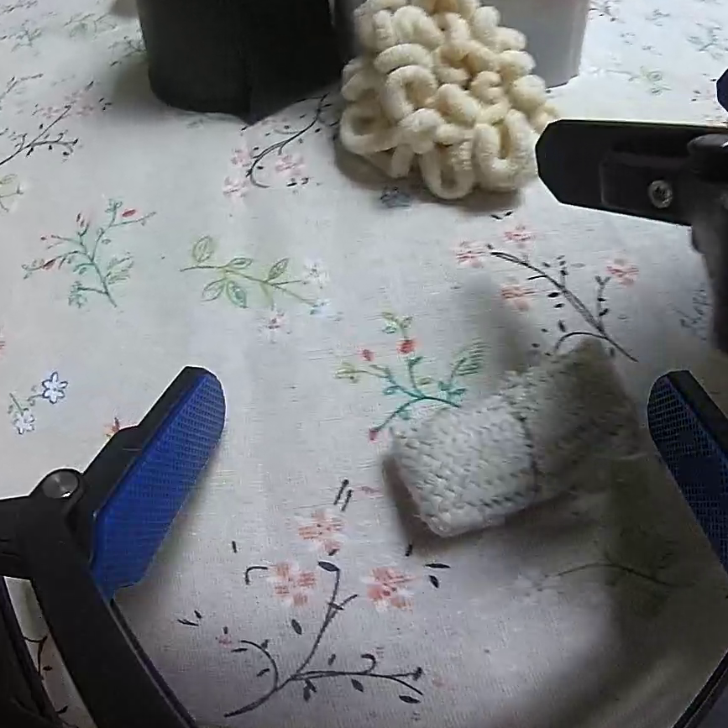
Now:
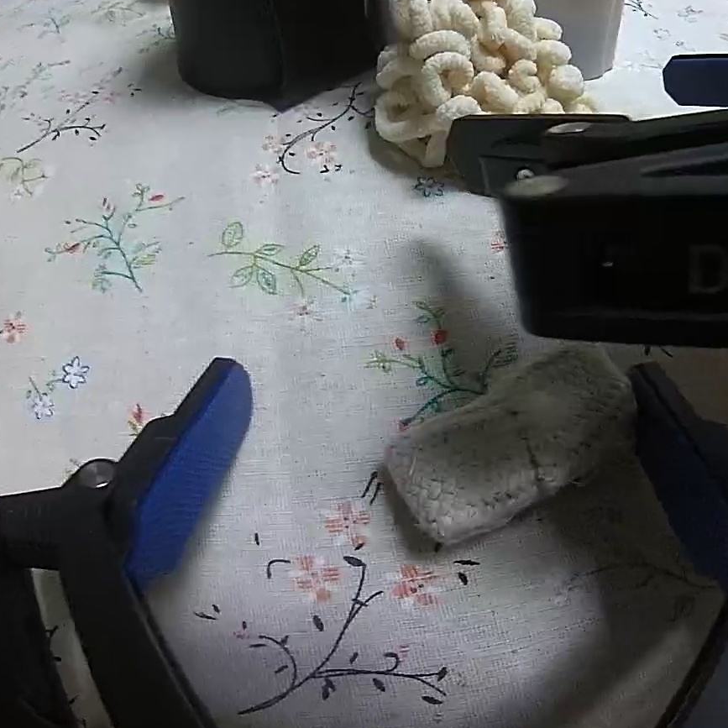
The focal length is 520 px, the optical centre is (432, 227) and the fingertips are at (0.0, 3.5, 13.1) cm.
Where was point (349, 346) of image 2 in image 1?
[319, 358]
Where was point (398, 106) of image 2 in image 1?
[363, 118]
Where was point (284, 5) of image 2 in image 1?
[251, 19]
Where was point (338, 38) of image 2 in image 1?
[305, 50]
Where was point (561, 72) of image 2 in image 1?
[523, 82]
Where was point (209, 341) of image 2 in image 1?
[181, 354]
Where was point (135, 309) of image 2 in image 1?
[110, 324]
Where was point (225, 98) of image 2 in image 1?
[195, 112]
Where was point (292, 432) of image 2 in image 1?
[264, 442]
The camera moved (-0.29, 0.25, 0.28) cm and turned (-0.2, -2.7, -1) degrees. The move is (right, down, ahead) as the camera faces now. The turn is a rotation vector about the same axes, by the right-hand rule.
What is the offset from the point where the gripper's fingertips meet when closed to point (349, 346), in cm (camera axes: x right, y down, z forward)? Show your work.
Same point in image 1: (319, 358)
Lens distortion: small
With the camera's turn undone = (319, 358) rotated by (0.2, 2.7, 1) degrees = (342, 353)
Shift in x = 342 − 349 = -7 px, too small to triangulate
Depth ≈ 12.6 cm
Right of the camera = (x − centre x) × depth / focal length = (349 − 432) × 12.6 / 520 = -2.0 cm
Down from the camera = (y − centre y) × depth / focal length = (346 − 227) × 12.6 / 520 = 2.9 cm
From the fingertips = (right, down, depth) − fingertips = (-2.0, 2.9, 12.6) − (0.0, 3.5, 13.1) = (-2.0, -0.6, -0.5) cm
Between the fingers? maybe
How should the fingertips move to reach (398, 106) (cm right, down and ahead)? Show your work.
Same point in image 1: (363, 118)
Lens distortion: small
With the camera's turn undone = (363, 118) rotated by (0.2, 2.7, 1) degrees = (390, 116)
Shift in y = 116 − 106 = 10 px
Pixels from centre = 116 − 227 = -111 px
Depth = (focal length × move down − pixels from centre × move ahead) / shift = (520 × 0.25 − (-111) × 0.28) / 10 = (130 − (-31.08)) / 10 = 161.08 / 10 = 16.1 cm
Right of the camera = (x − centre x) × depth / focal length = (398 − 432) × 16.1 / 520 = -1.1 cm
Down from the camera = (y − centre y) × depth / focal length = (106 − 227) × 16.1 / 520 = -3.7 cm
From the fingertips = (right, down, depth) − fingertips = (-1.1, -3.7, 16.1) − (0.0, 3.5, 13.1) = (-1.1, -7.2, 3.0) cm
Between the fingers? no
